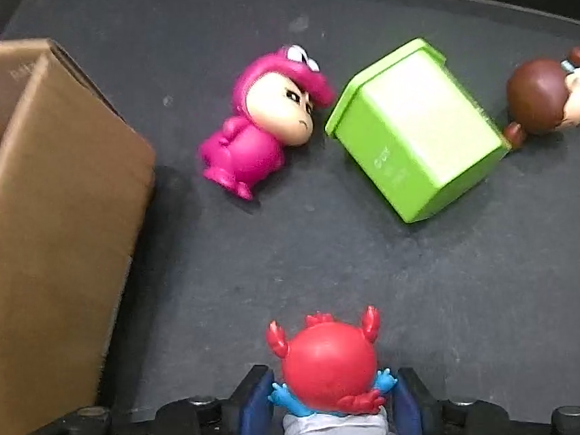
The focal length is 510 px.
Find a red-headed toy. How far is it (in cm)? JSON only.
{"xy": [328, 364], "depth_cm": 12.2}
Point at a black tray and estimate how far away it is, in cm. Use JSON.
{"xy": [556, 283], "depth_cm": 19.9}
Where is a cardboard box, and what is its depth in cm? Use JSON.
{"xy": [41, 275], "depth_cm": 14.7}
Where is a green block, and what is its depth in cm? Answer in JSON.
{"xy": [420, 136], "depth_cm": 16.8}
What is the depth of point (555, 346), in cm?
19.4
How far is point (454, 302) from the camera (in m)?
0.201
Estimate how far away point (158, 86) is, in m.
0.240
